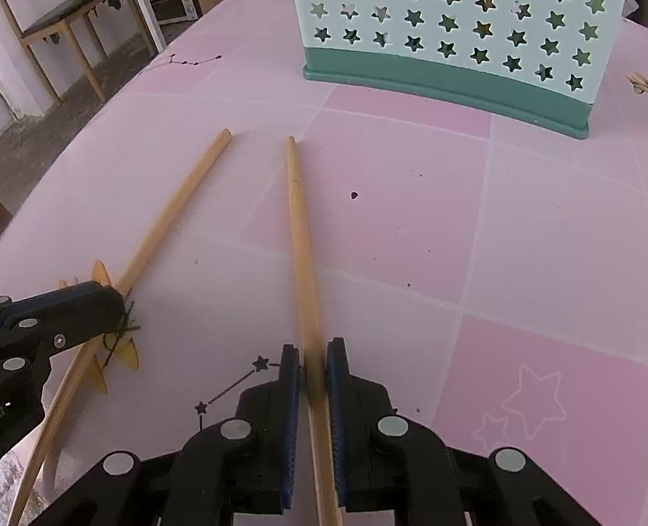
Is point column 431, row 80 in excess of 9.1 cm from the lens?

Yes

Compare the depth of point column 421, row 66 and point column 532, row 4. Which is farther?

Point column 421, row 66

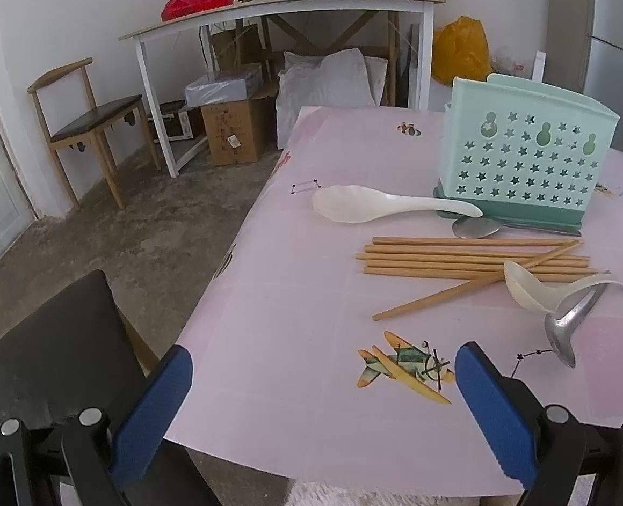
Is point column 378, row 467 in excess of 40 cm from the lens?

No

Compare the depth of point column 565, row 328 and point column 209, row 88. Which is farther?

Point column 209, row 88

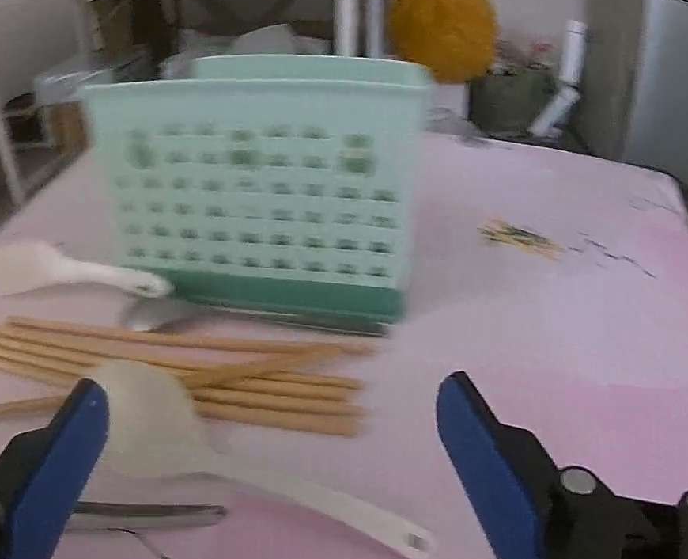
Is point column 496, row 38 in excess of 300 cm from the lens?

No

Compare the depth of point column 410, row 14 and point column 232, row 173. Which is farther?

Point column 410, row 14

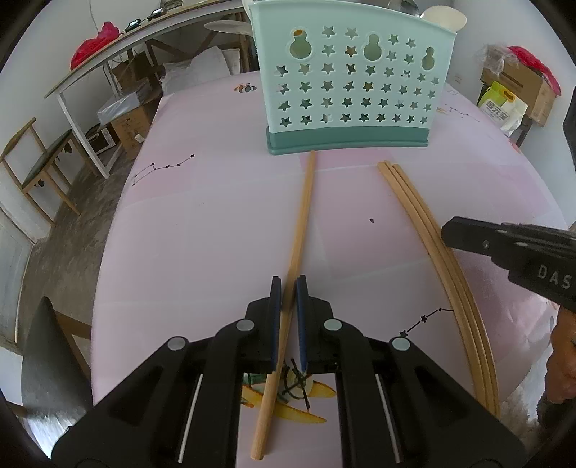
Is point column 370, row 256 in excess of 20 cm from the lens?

No

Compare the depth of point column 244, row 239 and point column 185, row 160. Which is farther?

Point column 185, row 160

